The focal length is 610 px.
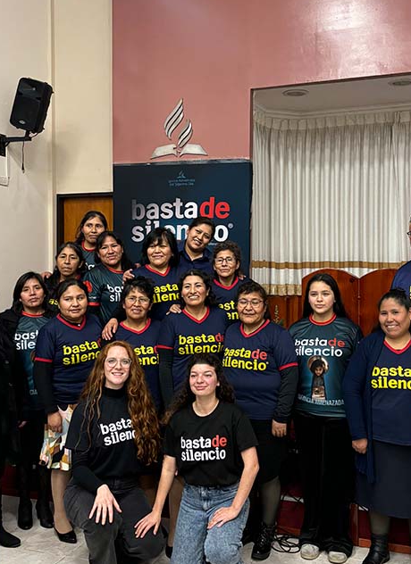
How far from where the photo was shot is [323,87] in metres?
5.00

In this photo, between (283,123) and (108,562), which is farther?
(283,123)

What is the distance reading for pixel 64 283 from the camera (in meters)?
3.68

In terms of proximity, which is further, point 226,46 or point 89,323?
point 226,46

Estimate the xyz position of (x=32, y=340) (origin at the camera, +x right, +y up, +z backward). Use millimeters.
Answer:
(-1062, -360, -3832)

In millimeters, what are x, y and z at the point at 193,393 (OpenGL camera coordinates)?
(-60, -566, -3127)

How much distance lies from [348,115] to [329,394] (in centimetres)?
350

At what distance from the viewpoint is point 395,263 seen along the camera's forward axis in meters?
5.79

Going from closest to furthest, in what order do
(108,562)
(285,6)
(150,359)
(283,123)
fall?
(108,562)
(150,359)
(285,6)
(283,123)

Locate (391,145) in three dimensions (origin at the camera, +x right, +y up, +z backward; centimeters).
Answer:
(177, 130, -578)

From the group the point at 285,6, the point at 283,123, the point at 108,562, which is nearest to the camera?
the point at 108,562

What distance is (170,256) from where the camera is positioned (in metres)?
3.86

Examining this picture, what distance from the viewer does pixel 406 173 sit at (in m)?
5.74

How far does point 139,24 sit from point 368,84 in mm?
2007

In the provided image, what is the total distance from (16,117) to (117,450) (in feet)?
10.9

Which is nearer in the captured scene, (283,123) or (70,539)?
(70,539)

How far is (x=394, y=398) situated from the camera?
307cm

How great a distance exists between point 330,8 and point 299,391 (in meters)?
3.00

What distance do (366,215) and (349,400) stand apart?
3.10 meters

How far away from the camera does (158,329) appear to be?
3.58m

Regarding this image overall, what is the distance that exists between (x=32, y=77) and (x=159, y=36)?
1.37 meters

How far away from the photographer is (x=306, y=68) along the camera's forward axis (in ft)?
15.6

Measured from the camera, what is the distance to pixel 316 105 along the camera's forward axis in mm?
5690
